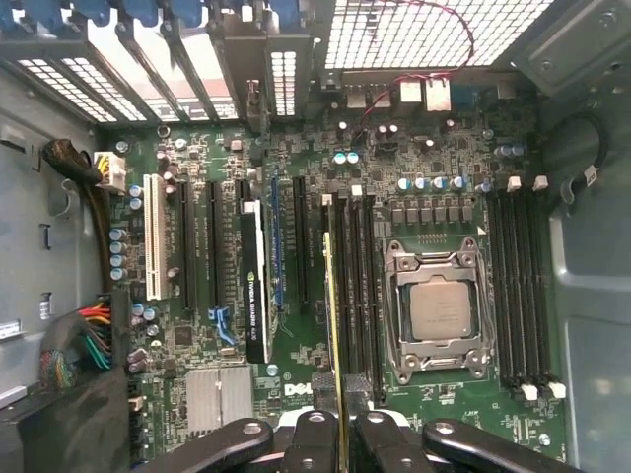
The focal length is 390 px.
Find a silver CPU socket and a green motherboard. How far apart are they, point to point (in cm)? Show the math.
Silver CPU socket: pixel (438, 310), depth ≈ 27.8 cm
Green motherboard: pixel (325, 158), depth ≈ 28.7 cm
Offset across the image ≈ 13.6 cm
Depth offset = 28.7 - 27.8 = 0.9 cm
Total distance = √(offset across the image² + depth offset²) = √(13.6² + 0.9²) = 13.6 cm
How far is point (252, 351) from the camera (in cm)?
21.0
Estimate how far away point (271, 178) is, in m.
0.280
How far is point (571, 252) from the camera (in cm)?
27.8
